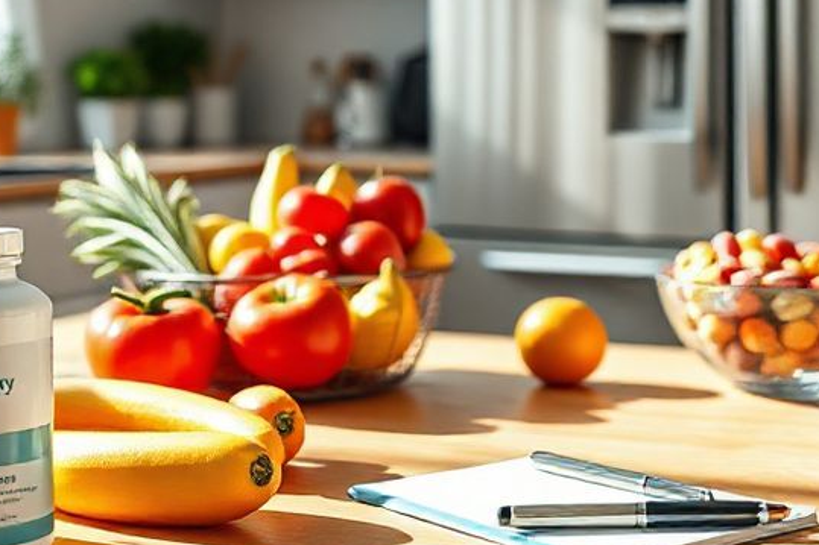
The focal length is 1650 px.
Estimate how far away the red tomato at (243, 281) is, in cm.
147.8
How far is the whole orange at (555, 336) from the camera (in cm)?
152.8
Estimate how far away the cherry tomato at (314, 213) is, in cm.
154.5
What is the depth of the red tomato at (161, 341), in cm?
132.8
